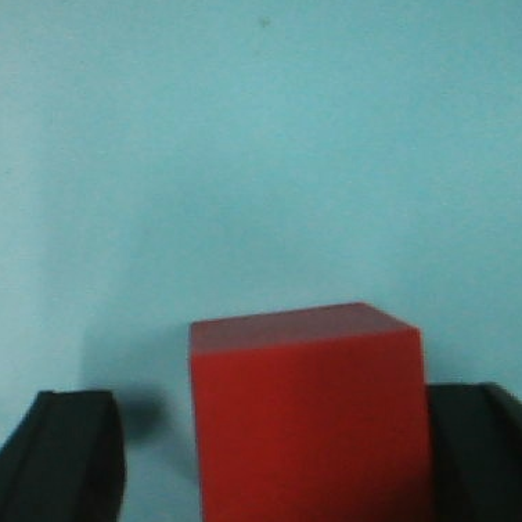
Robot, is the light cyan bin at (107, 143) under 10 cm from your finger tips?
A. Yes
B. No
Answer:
A. Yes
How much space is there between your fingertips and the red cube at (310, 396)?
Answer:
2.0 cm.
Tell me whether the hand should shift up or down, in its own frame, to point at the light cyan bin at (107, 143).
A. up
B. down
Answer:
A. up
